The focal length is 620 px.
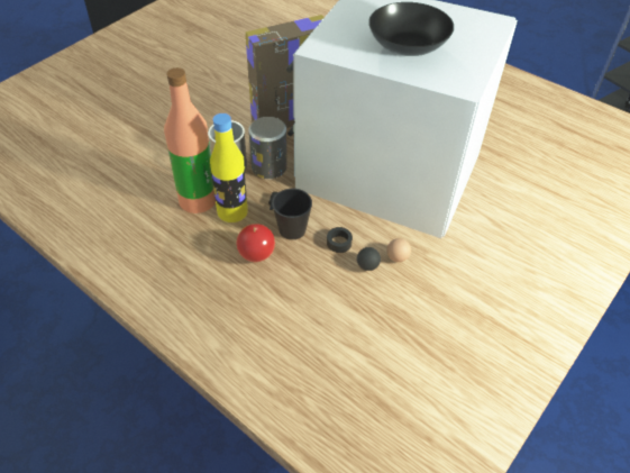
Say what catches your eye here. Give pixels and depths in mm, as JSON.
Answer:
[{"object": "cup", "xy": [292, 207], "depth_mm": 1181}, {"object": "bottle", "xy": [228, 173], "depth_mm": 1097}]

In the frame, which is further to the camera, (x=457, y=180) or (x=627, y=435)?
(x=627, y=435)

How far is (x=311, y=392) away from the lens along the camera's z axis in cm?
97.7

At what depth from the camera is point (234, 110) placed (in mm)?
1415

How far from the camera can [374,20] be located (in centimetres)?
102.7

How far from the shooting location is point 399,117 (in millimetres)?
1019

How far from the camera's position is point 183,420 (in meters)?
1.763

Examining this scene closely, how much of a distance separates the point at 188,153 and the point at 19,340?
1172 millimetres

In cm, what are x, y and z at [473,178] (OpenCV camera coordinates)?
(32.2, -12.0, 128.7)

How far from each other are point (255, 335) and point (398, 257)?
28.7 centimetres

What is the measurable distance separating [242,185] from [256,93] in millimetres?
248

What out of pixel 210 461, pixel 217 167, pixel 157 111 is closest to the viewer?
pixel 217 167

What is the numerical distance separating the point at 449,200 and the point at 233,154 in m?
0.387

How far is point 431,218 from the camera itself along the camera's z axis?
1154mm

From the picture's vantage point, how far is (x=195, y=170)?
3.691 ft

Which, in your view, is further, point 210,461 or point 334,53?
point 210,461

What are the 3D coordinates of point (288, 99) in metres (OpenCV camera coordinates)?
(-0.058, -0.292, 1.318)

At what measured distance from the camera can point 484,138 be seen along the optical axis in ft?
4.482
